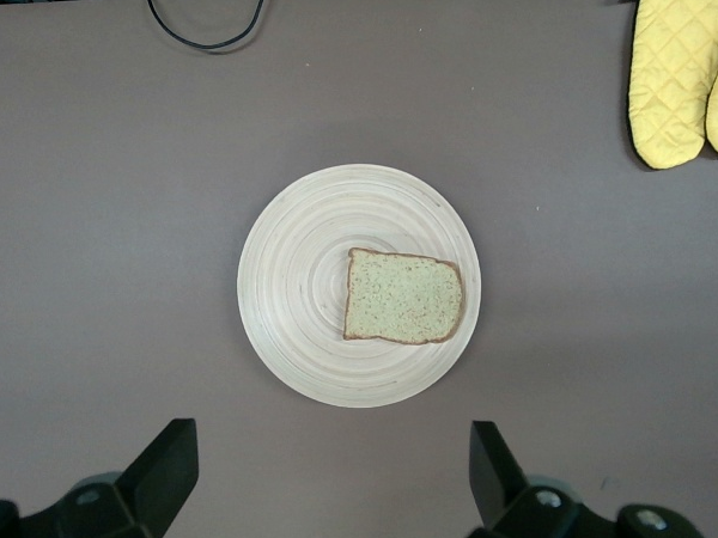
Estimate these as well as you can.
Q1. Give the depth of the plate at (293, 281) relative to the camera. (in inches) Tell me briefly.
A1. The scene depth at the plate at (293, 281) is 23.6 inches.

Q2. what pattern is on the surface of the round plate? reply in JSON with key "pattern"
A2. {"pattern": "concentric rings"}

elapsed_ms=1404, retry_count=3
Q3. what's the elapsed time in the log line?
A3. The elapsed time is 1404 ms.

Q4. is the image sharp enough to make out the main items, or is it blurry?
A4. sharp enough, not blurry

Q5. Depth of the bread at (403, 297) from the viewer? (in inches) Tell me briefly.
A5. The depth of the bread at (403, 297) is 22.7 inches.

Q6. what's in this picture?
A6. A slice of bread sits on a round cream plate on a grey surface, with a quilted yellow item at top right, a dark cable at the top and two black gripper fingers at the bottom.

